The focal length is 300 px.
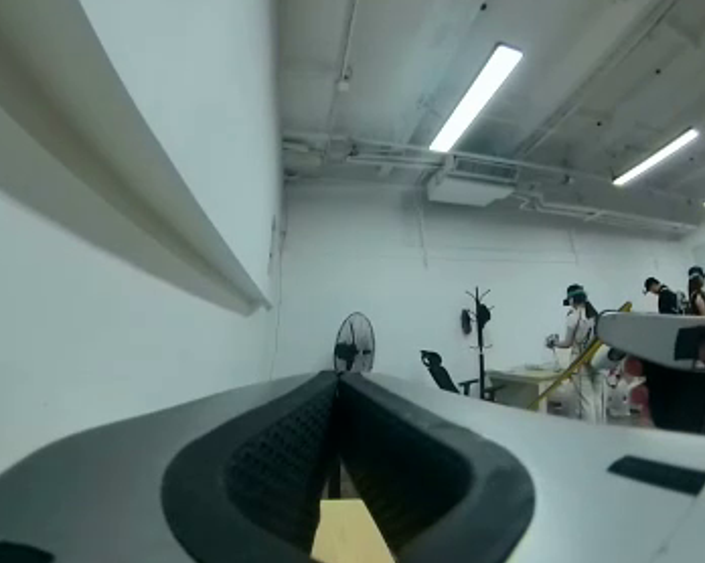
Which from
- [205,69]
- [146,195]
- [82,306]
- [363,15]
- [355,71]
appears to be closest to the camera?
[82,306]

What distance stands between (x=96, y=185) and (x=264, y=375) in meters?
2.873

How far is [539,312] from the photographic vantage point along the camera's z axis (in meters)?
4.003

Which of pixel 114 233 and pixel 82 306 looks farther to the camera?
pixel 114 233

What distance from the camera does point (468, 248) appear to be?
3.965m

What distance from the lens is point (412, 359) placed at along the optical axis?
352.3cm

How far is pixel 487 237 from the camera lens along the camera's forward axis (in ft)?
13.310

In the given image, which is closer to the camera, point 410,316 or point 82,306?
point 82,306

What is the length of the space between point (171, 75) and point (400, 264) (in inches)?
136.13

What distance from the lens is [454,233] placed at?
3969 millimetres

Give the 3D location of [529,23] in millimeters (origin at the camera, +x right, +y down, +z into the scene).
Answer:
(1474, -1969, 1731)

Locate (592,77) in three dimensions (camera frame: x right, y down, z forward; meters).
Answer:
(2.486, -1.921, 2.239)

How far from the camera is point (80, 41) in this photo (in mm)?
193

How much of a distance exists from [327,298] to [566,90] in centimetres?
339.9

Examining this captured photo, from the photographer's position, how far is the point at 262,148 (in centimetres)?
158.5

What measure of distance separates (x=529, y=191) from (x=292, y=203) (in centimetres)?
312.3

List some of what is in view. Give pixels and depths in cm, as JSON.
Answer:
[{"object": "fan", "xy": [351, 345], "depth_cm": 313.7}]

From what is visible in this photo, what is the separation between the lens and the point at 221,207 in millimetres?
851
